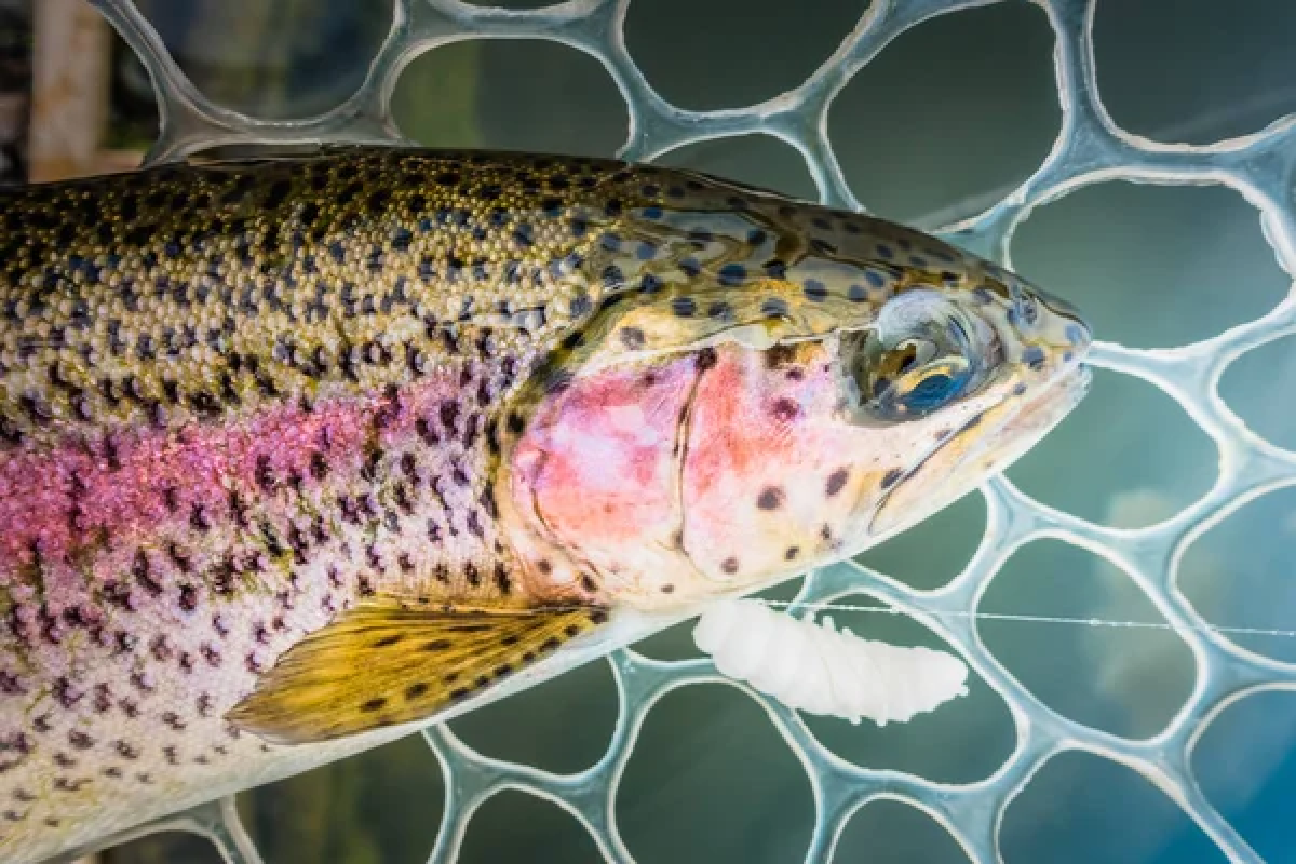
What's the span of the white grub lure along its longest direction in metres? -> 0.037 m
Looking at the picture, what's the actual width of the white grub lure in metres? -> 0.013 m
